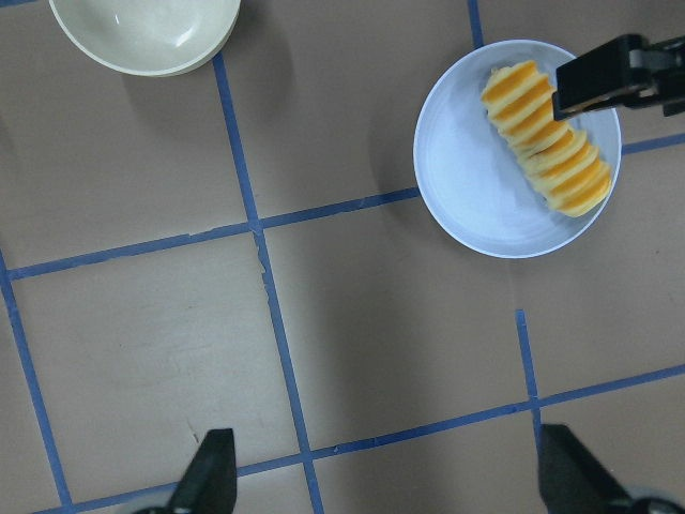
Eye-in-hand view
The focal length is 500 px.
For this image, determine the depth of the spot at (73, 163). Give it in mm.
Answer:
457 millimetres
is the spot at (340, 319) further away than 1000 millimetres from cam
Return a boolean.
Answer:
false
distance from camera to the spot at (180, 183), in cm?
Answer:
46.6 centimetres
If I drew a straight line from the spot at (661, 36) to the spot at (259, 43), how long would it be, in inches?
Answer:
15.4 inches
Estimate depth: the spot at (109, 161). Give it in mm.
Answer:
460 millimetres
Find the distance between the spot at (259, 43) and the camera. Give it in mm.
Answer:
457 millimetres
